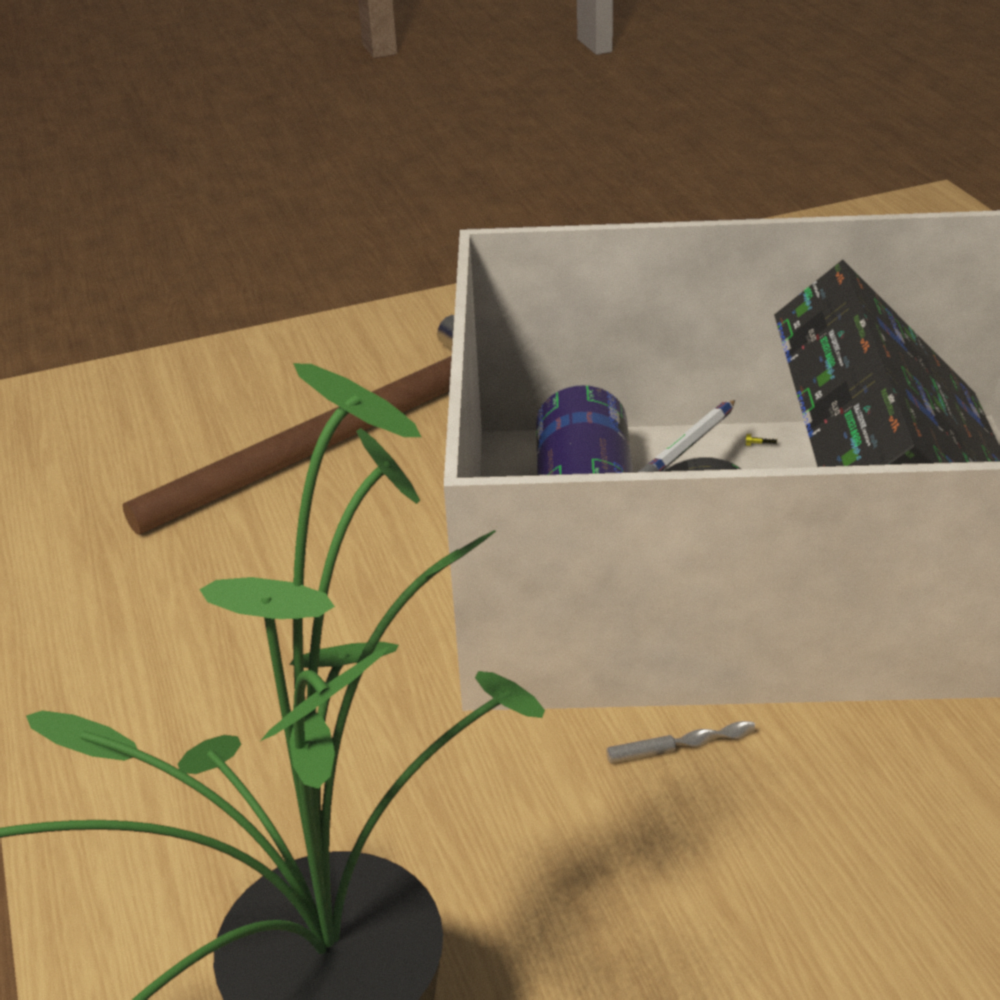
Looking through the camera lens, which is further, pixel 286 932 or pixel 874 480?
pixel 874 480

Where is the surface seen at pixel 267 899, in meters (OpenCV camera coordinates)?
(-0.106, 0.182, 0.659)

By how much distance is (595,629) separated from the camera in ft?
2.740

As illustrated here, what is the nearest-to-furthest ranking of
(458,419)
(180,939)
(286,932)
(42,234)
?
1. (286,932)
2. (180,939)
3. (458,419)
4. (42,234)

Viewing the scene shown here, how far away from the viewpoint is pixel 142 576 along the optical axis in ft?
3.252

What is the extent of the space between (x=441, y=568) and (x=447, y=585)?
1.352 ft

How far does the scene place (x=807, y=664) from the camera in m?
0.851

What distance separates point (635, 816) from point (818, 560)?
0.175 meters

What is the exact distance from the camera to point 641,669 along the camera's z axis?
85.4 cm

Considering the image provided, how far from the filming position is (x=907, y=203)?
4.561 ft

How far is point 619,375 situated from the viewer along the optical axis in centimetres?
107.6

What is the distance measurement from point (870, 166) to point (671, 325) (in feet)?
7.321

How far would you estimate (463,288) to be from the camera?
0.945 meters

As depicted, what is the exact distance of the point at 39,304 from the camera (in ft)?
9.082

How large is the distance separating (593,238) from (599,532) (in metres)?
0.295

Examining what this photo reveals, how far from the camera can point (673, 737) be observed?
83.9cm

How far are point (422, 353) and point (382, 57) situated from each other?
2742 mm

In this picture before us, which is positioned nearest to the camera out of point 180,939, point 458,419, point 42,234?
point 180,939

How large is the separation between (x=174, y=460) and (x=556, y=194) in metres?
2.080

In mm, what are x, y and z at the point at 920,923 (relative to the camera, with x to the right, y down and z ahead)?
(216, 217, 742)

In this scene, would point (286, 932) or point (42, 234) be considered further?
point (42, 234)

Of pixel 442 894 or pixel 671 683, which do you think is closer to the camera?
pixel 442 894

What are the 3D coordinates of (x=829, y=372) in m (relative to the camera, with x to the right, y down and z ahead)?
(0.208, -0.081, 0.915)
